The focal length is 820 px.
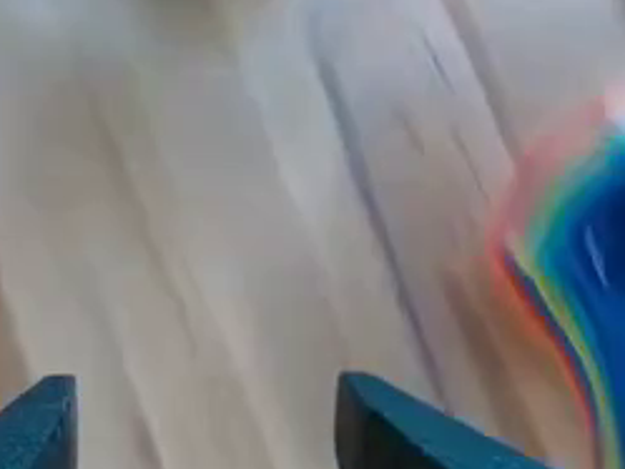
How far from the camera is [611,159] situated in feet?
0.928

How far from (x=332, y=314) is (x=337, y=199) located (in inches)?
1.93

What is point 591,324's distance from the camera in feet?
0.905

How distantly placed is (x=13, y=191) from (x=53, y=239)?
0.030 meters

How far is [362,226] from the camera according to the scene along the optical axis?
1.165 feet

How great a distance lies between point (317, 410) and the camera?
0.344 meters

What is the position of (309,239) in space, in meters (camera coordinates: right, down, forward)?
(-0.003, 0.002, 0.354)

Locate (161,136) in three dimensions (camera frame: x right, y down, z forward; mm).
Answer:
(-68, -44, 359)

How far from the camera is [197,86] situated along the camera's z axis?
36.2cm

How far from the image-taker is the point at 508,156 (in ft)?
1.181

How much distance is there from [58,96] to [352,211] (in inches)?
5.58

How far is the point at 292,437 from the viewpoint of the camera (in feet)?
1.122

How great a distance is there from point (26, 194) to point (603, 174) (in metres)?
0.230

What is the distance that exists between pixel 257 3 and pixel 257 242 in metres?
0.107

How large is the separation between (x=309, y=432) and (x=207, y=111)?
0.145m

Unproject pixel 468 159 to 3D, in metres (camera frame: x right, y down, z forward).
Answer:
(0.061, -0.031, 0.360)

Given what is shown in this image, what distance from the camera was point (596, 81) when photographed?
365 millimetres

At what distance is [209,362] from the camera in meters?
0.345
